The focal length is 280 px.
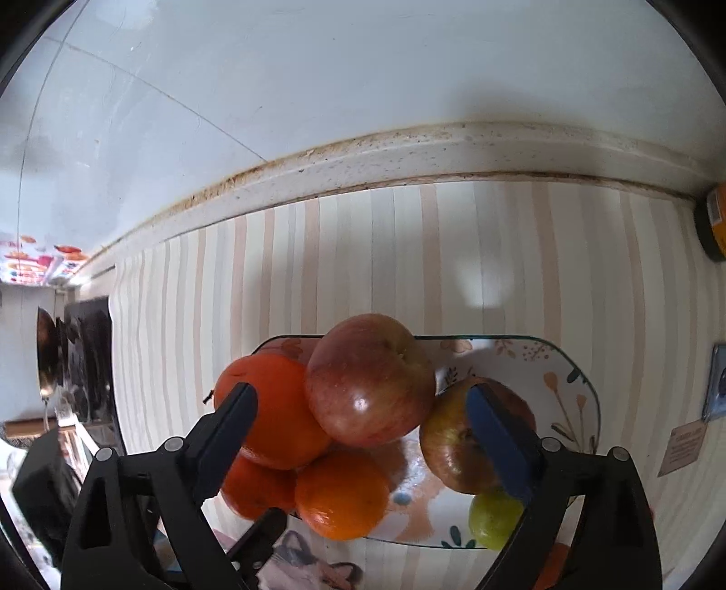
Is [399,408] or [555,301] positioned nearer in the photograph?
[399,408]

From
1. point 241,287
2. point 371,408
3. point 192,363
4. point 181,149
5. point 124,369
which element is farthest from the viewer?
point 124,369

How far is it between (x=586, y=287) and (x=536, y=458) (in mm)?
147

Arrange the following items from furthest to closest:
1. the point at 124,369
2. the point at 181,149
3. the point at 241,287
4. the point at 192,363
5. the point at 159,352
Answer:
the point at 124,369 → the point at 159,352 → the point at 192,363 → the point at 241,287 → the point at 181,149

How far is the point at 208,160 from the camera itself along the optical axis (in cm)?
17.0

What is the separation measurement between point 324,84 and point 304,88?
0.037ft

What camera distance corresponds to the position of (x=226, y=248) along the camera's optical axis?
0.837ft

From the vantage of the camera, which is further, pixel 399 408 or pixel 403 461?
pixel 403 461

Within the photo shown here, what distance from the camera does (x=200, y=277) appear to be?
26.8 cm

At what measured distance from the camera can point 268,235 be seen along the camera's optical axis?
0.777 feet

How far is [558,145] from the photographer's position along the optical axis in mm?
123

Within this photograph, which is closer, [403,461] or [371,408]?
[371,408]

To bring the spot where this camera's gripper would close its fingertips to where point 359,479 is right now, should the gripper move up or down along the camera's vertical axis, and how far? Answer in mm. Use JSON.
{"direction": "down", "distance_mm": 68}

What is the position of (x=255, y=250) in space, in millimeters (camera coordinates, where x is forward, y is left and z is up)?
(241, 97, 53)

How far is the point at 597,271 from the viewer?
0.14 metres

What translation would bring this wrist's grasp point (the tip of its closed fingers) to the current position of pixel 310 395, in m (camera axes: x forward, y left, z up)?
(0.002, 0.026, -0.006)

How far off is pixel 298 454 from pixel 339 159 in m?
0.19

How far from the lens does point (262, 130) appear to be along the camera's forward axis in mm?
146

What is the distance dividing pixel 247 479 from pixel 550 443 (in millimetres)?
179

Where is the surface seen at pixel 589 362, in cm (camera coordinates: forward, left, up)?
(14.4, -15.8, -3.7)

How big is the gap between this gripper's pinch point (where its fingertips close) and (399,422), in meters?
0.03

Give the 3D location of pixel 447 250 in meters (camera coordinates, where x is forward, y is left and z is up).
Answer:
(0.184, -0.060, 0.040)

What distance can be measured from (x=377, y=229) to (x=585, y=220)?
16.1cm

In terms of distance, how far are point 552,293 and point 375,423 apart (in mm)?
144

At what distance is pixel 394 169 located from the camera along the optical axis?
18.2cm

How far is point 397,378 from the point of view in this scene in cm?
11.5

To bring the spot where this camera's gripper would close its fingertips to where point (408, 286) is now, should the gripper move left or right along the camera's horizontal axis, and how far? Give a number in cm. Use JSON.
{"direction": "right", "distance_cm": 3.2}
